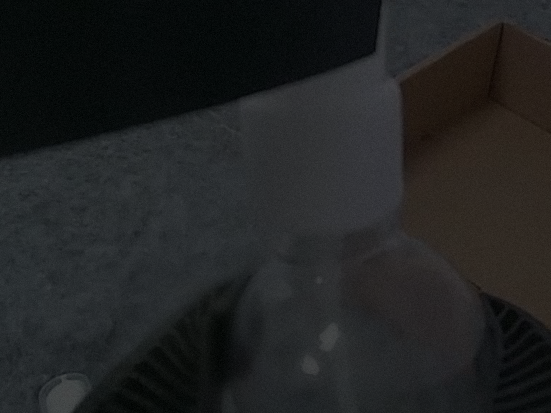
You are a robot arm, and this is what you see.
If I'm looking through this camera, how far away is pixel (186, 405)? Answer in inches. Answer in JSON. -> {"value_in": 3.9}
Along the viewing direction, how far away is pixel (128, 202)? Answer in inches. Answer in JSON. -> {"value_in": 14.3}
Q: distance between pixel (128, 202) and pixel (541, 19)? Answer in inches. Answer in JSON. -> {"value_in": 14.4}
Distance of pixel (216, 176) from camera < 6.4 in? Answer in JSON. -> {"value": false}
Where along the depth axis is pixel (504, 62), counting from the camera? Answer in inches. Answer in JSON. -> {"value_in": 15.5}
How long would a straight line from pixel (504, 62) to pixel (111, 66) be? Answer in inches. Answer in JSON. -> {"value_in": 14.7}
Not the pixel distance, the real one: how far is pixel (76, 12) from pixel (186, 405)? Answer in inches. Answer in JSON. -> {"value_in": 2.4}
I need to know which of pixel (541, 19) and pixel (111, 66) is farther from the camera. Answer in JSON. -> {"value": "pixel (541, 19)"}
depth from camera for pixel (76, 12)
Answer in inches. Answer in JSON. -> {"value_in": 2.4}
